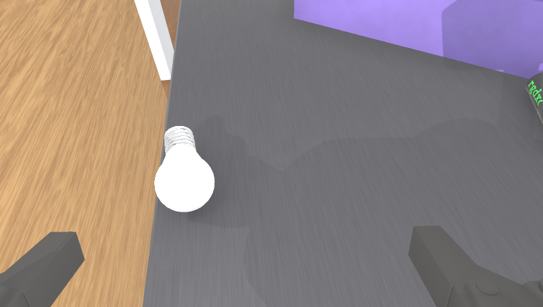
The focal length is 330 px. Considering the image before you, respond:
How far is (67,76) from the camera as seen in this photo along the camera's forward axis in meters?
0.612

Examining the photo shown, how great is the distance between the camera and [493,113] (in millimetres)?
223

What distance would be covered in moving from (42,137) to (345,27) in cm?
48.3

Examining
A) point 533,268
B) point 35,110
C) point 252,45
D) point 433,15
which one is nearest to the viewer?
point 533,268

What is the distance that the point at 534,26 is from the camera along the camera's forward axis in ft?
0.734

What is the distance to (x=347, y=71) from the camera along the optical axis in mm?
259

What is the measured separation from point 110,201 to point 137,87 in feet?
1.361

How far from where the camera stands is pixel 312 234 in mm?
168

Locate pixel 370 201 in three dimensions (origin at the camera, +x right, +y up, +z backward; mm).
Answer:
(53, -26, -180)

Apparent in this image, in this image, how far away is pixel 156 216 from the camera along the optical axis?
177 millimetres

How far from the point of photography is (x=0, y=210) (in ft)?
1.365

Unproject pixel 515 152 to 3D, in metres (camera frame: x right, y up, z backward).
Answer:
(0.147, 0.001, -0.200)

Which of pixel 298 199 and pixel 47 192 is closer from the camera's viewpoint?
pixel 298 199

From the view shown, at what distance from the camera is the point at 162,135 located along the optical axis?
1.240 m

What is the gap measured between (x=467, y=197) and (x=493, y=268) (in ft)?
0.129

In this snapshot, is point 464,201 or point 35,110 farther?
point 35,110

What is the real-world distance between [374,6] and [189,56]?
0.158 metres
